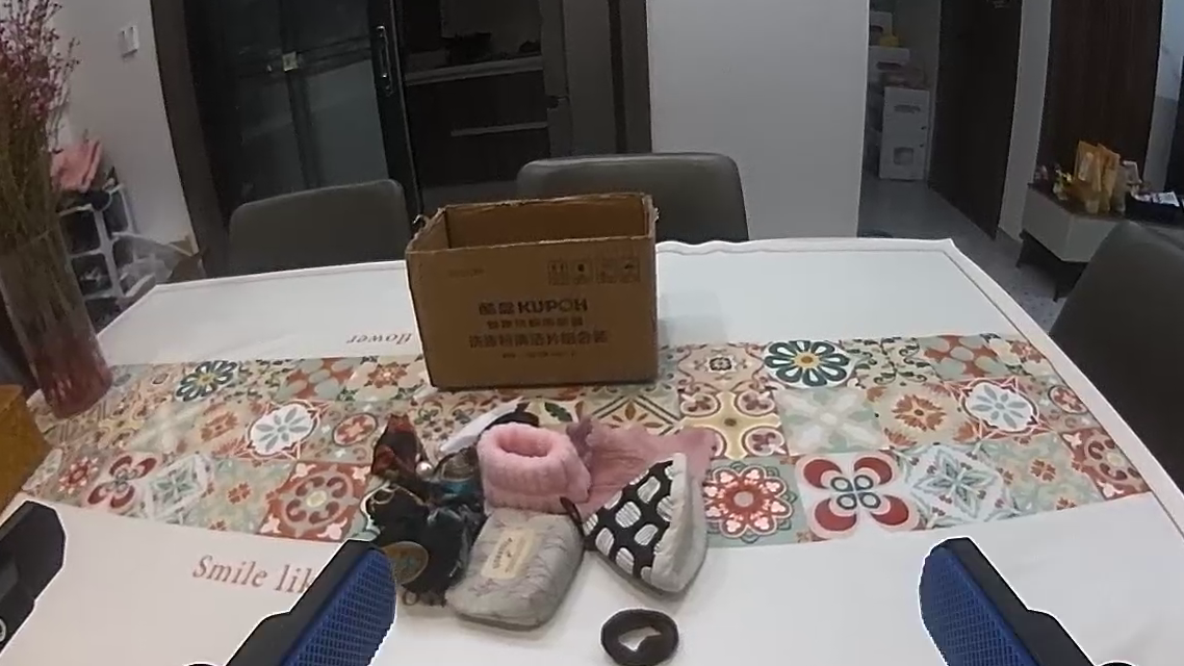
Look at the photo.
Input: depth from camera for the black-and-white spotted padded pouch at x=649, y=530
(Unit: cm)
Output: 41.5
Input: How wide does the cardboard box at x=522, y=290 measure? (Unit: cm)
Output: 23.0
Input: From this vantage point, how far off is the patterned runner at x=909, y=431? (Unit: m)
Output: 0.552
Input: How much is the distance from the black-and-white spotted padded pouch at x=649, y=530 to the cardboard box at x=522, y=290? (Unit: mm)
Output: 264
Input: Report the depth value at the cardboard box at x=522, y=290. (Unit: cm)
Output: 57.5
